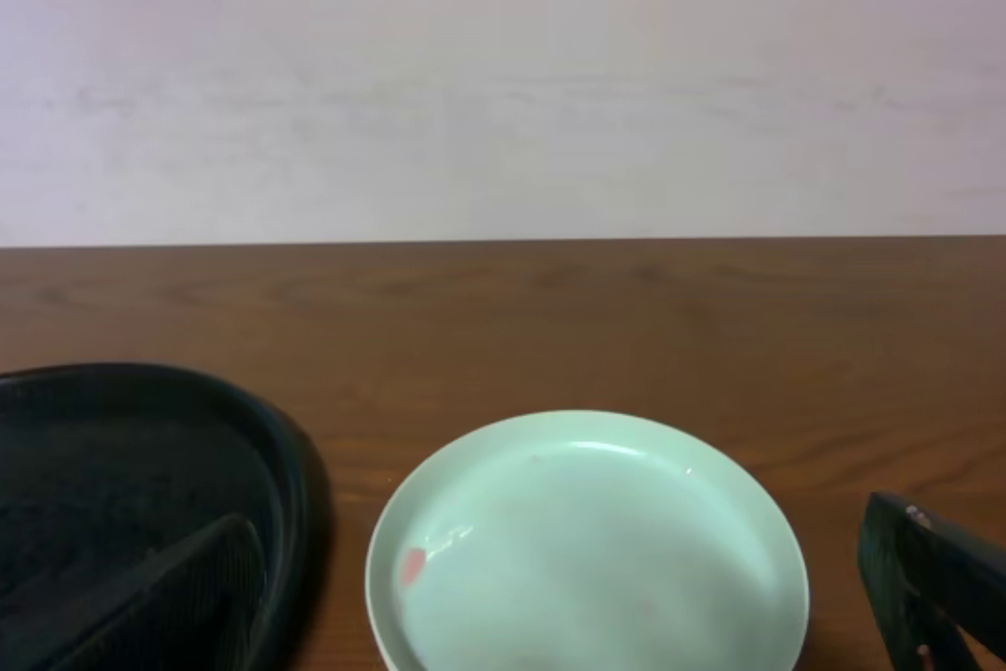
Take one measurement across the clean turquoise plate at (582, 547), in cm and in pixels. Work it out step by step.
Actual size ≈ 19.2 cm
Edge pixels: (371, 541), (796, 541)
Apparent size = 796 - 371 = 425 px
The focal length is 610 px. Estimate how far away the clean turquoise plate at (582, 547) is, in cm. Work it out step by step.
Depth = focal length × actual size / apparent size = 610 × 19.2 / 425 = 27.6 cm
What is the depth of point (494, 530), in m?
0.302
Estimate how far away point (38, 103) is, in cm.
54.2
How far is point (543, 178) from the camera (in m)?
0.595
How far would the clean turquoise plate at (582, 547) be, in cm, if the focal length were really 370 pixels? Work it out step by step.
Depth = focal length × actual size / apparent size = 370 × 19.2 / 425 = 16.7 cm
